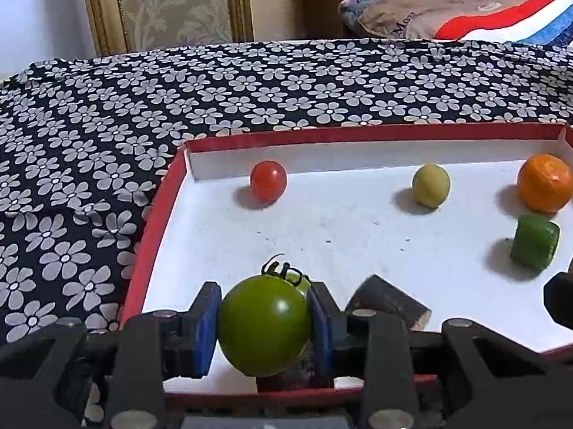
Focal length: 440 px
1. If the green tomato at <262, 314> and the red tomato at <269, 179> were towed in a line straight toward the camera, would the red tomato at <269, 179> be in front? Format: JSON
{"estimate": "no"}
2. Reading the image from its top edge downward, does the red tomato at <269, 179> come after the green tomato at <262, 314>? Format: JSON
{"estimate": "no"}
